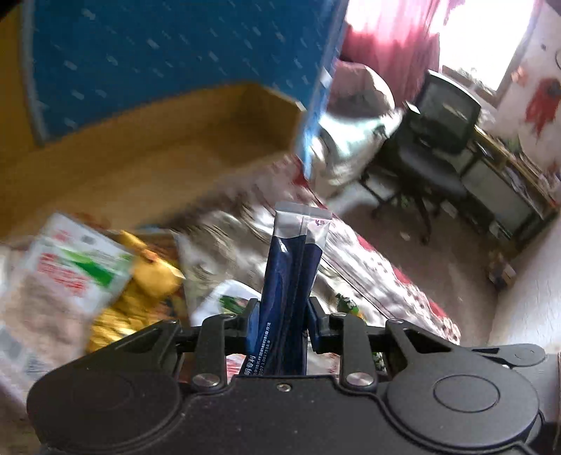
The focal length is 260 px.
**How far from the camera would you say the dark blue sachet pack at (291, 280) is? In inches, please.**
Depth: 6.3 in.

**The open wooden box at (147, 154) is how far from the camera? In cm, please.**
It's roughly 29.4 cm from the lens.

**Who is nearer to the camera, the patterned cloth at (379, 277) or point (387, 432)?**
Closer: point (387, 432)

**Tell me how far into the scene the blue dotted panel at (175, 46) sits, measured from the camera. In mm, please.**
Depth: 221 mm.

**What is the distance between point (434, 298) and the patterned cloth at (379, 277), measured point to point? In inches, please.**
approx 46.7 in

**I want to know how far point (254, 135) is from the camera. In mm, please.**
The camera is 363 mm from point (254, 135).

